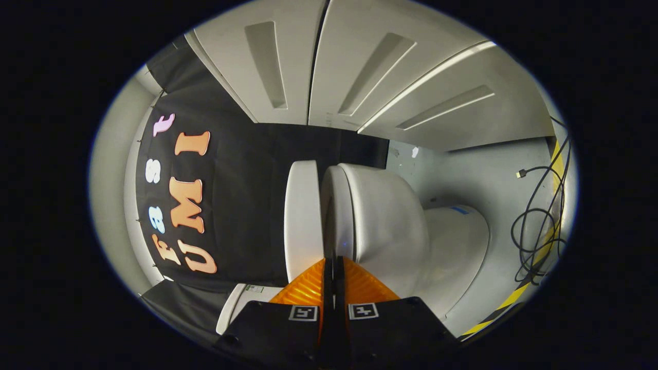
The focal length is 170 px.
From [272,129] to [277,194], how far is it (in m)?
0.433

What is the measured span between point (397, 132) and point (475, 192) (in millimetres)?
296

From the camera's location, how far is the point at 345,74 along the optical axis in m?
0.146

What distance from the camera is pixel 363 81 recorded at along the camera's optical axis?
158 mm

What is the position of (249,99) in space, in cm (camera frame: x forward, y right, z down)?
(22.2, -14.7, -18.3)

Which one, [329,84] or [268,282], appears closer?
[329,84]

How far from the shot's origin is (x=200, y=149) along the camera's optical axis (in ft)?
2.527

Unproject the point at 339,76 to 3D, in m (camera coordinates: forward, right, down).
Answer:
(0.151, 0.005, -0.153)

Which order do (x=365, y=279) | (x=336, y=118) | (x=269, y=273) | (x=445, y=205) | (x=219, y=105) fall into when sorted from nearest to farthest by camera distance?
1. (x=365, y=279)
2. (x=336, y=118)
3. (x=445, y=205)
4. (x=219, y=105)
5. (x=269, y=273)

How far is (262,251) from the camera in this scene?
1.002 m

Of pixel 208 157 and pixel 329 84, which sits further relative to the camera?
pixel 208 157

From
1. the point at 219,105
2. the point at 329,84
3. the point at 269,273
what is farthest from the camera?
the point at 269,273

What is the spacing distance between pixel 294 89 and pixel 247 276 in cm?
138.1

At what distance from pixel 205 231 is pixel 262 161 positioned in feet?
2.284

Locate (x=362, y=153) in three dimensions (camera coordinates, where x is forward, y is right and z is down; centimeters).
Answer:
(100.2, 17.0, -27.0)

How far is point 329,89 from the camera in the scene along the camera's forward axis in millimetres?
188

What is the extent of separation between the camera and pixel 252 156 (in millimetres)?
863

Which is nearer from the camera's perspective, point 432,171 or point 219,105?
point 432,171

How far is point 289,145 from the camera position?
0.896m

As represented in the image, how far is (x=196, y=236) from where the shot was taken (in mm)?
858

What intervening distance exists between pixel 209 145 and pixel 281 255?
949mm

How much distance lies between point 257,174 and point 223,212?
36.2cm

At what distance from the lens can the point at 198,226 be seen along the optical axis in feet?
2.791
